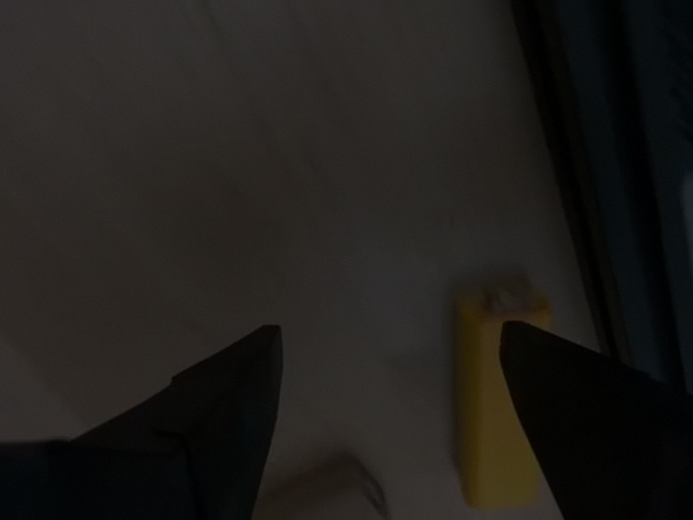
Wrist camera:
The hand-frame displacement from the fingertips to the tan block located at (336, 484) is fifteen millimetres to the left, seventy-one millimetres down and twenty-five millimetres forward.
